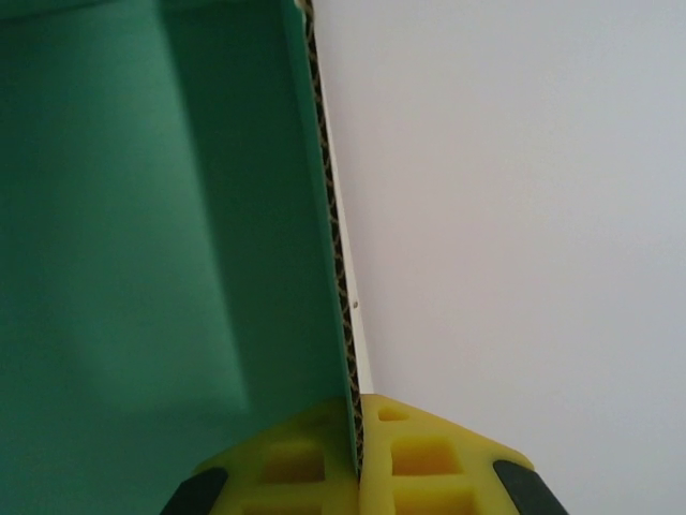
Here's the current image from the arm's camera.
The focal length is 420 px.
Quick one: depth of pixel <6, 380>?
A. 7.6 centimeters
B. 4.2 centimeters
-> A
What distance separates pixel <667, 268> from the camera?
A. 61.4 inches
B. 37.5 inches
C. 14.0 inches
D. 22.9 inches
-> C
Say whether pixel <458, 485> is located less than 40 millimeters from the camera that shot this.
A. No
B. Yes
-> A
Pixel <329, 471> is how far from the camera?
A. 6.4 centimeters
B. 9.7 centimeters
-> A
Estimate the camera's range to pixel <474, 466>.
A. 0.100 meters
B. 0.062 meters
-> B
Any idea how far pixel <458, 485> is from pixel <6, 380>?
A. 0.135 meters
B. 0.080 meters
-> B
